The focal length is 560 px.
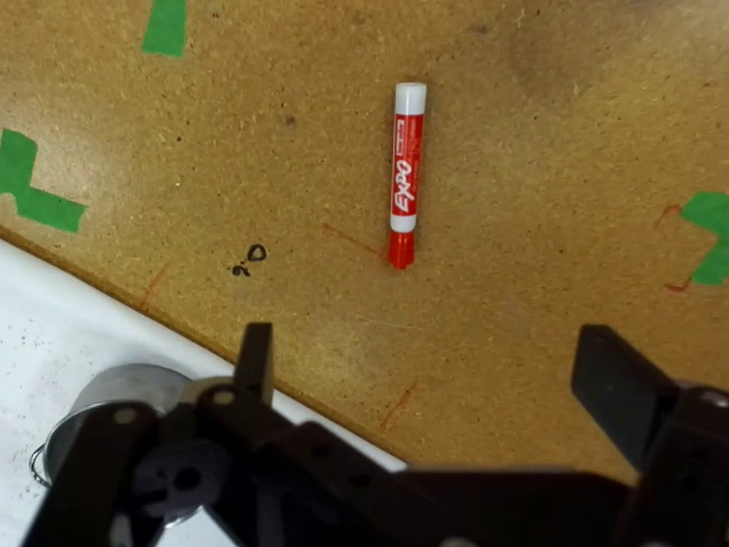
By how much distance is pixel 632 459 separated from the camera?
0.139 m

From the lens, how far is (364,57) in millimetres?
340

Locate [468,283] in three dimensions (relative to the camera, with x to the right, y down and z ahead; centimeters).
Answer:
(7.6, 0.8, 41.8)

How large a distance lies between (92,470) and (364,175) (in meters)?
0.303

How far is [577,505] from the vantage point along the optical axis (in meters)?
0.090

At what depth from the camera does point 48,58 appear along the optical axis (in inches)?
12.38

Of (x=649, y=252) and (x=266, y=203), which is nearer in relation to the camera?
(x=266, y=203)

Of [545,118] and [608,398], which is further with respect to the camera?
[545,118]

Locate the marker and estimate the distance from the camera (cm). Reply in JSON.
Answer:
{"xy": [405, 175], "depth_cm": 35.8}

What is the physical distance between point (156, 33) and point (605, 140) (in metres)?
0.293

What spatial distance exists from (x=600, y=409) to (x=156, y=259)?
12.14 inches

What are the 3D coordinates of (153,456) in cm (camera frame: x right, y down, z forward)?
(-4.0, 3.5, 10.3)

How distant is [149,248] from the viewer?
1.224 ft

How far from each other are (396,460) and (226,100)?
12.68 inches

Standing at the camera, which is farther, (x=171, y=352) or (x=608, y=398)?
(x=171, y=352)

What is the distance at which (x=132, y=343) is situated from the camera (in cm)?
38.9

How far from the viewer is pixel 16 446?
0.423 metres

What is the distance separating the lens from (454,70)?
35.1 cm
